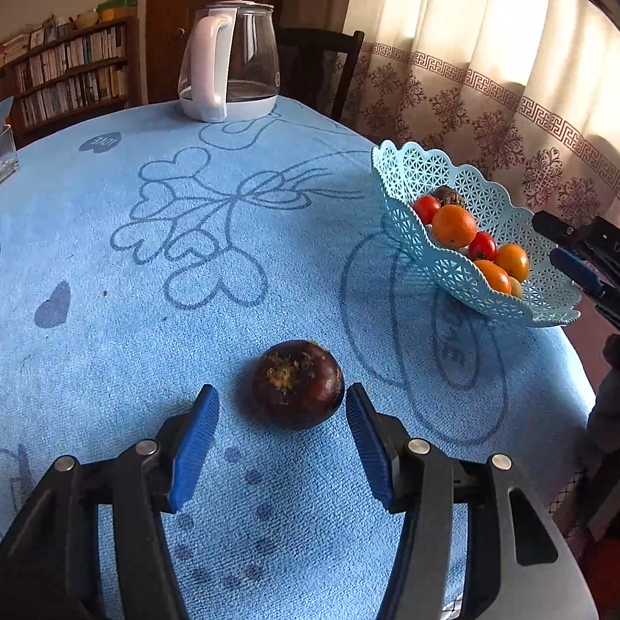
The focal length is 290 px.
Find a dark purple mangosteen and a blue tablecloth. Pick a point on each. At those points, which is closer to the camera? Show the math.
Dark purple mangosteen: pixel (297, 383), depth ≈ 11.6 cm
Blue tablecloth: pixel (142, 334), depth ≈ 14.6 cm
Compare the depths: 11.6 < 14.6
Closer: dark purple mangosteen
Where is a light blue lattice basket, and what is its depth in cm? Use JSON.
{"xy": [428, 267], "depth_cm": 16.3}
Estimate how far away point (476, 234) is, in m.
0.206
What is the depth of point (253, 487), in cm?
10.9
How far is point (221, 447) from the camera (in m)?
0.119
